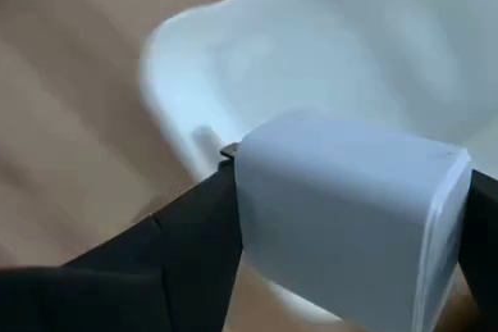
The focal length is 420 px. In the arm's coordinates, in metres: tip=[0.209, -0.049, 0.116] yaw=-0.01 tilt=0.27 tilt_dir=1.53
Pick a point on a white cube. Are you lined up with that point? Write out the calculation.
White cube: pixel (341, 221)
Going straight down, the gripper lands at: (350, 177)
Gap right in the image ≈ -0.004 m
Gap up in the image ≈ -0.002 m
Image right, in the arm's axes = (cos(yaw), sin(yaw)) = (cos(-0.01), sin(-0.01)) = (1.000, -0.010)
Image up, in the arm's axes = (-sin(yaw), cos(yaw)) = (0.010, 1.000)
Move = gap right × image right + gap up × image up = -0.004 × (1.000, -0.010) + (-0.002) × (0.010, 1.000) = (-0.004, -0.002) m
New position = tip + move = (0.209, -0.049) + (-0.004, -0.002) = (0.205, -0.051) m
Distance to move = √((-0.004)² + (-0.002)²) = 0.004 m
Lined up (within 0.02 m)? 0.004 < 0.02, so yes
